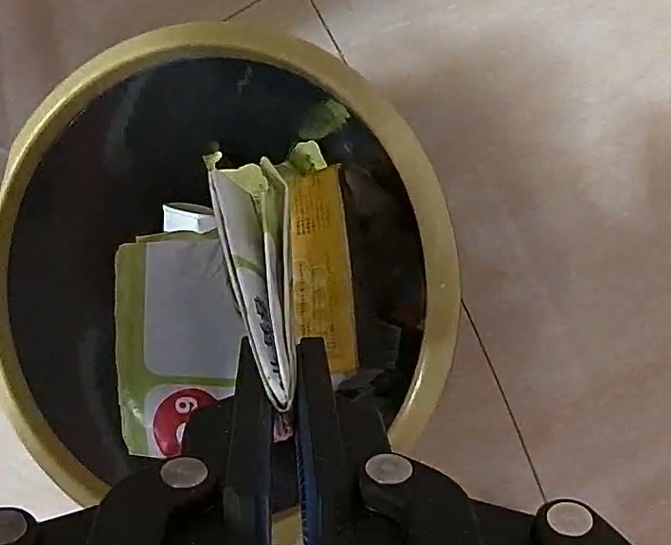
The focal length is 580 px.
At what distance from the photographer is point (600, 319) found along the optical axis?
42.6 cm

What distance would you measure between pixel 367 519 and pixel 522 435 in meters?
0.41

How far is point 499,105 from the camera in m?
0.44

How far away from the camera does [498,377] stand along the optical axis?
1.459 ft

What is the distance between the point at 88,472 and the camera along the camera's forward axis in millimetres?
248

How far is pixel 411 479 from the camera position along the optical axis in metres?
0.08

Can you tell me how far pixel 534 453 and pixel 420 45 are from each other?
13.59 inches

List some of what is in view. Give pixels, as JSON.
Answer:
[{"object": "flat green-and-white wrapper", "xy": [252, 256]}]

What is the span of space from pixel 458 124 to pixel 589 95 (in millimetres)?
114

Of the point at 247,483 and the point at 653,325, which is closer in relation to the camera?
the point at 247,483

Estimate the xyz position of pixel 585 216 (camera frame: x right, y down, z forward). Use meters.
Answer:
(0.197, -0.040, 0.429)

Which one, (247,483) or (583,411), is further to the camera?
(583,411)

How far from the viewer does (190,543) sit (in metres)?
0.07

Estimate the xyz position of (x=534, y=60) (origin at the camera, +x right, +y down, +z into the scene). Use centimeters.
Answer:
(16.6, -16.8, 43.5)

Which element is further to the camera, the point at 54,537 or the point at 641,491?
the point at 641,491

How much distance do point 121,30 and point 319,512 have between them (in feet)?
1.87

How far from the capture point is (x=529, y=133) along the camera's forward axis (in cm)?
43.7

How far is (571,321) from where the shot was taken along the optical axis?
17.00 inches
